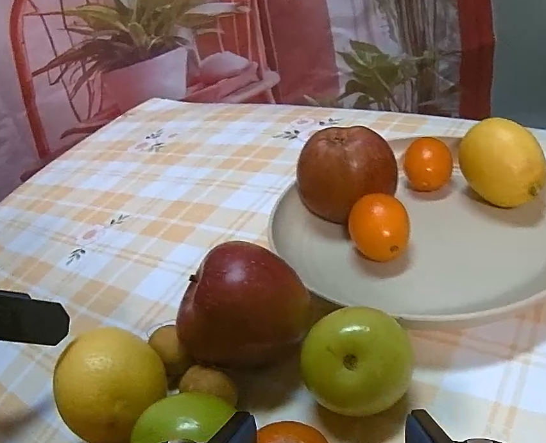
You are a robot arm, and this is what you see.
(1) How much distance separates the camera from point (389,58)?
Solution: Approx. 88.3 centimeters
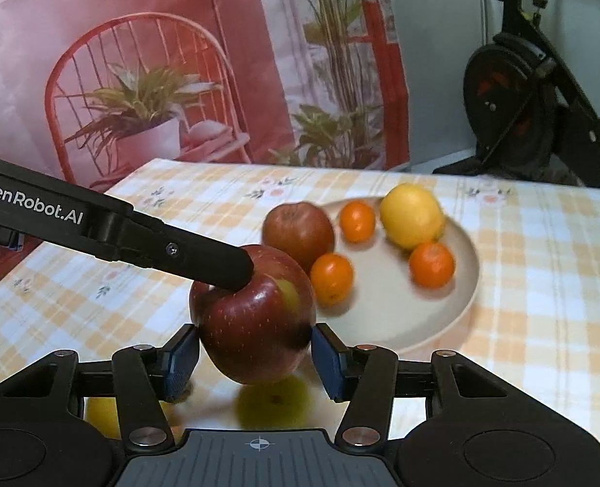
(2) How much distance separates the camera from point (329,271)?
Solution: Approx. 27.5 centimeters
